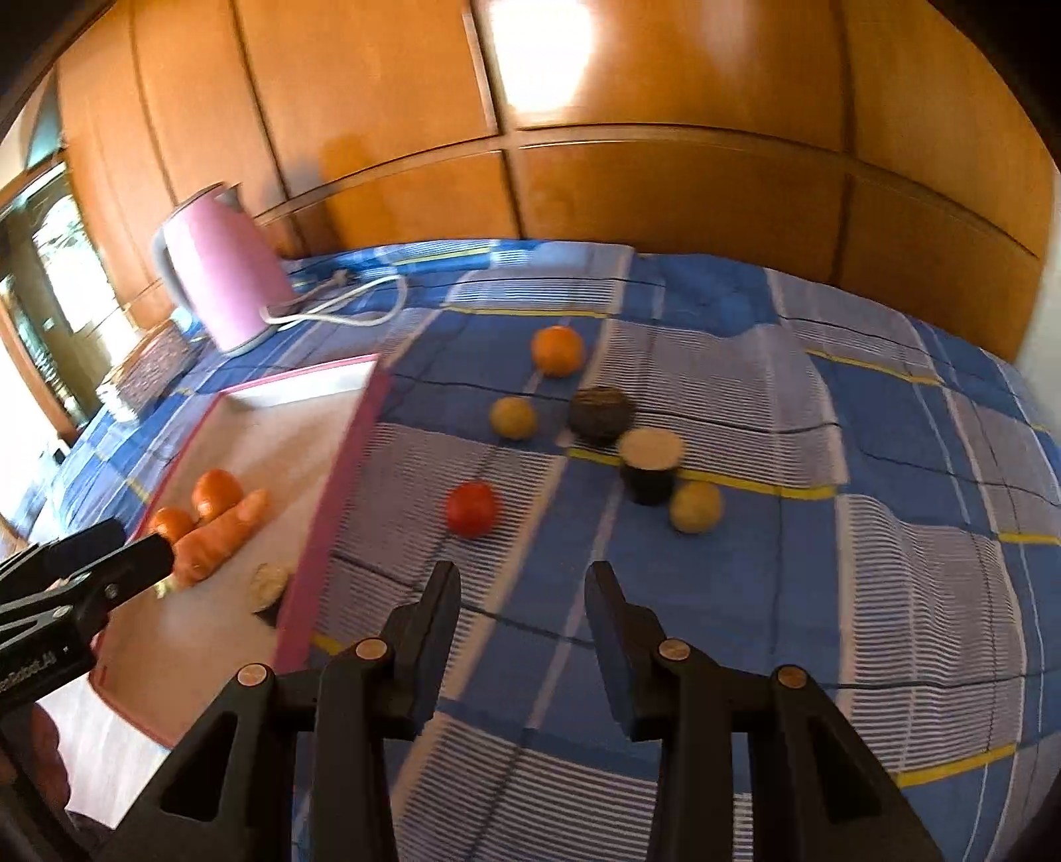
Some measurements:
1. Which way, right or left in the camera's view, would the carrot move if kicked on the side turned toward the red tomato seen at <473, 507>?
Left
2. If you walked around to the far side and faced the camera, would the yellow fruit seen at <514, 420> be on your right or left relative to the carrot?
Left
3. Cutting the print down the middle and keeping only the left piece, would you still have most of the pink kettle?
Yes
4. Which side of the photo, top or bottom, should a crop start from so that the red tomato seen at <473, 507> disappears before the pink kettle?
Bottom
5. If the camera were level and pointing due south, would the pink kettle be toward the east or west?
East
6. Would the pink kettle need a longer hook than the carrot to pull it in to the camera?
Yes
